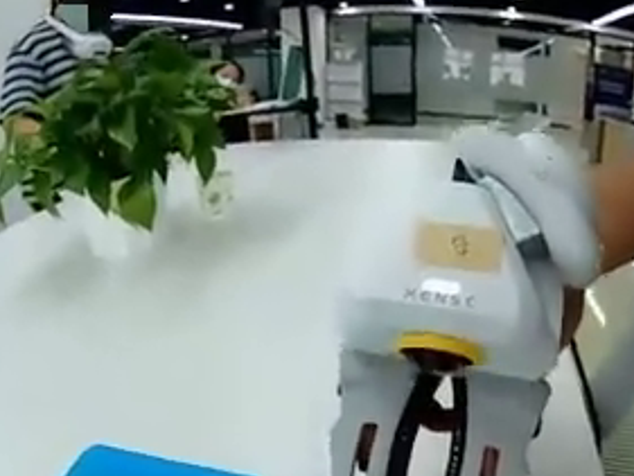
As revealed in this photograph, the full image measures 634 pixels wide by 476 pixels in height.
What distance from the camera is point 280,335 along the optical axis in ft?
1.517

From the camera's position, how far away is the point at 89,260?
2.399 feet

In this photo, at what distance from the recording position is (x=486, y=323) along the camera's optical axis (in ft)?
0.387

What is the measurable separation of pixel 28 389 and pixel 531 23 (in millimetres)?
6445

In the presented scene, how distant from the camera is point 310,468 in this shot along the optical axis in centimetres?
29.2

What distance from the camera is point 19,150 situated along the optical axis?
585 millimetres

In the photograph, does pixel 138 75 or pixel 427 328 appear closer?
pixel 427 328

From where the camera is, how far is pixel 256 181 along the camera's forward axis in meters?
1.173

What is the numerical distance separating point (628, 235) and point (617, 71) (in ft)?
20.651

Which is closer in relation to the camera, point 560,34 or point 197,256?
point 197,256

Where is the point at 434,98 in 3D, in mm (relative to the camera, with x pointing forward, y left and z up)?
(6016, -1483, 1903)

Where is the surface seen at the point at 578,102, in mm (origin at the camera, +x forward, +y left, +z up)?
(5349, -3251, 1927)

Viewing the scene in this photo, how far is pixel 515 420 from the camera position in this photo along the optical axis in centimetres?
15.8

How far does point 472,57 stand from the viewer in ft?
18.656

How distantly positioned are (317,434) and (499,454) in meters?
0.192

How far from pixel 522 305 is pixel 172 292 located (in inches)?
20.51

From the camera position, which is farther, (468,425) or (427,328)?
(468,425)

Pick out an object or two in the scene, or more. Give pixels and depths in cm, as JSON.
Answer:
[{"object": "yellow sticker", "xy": [459, 247], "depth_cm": 12.8}]
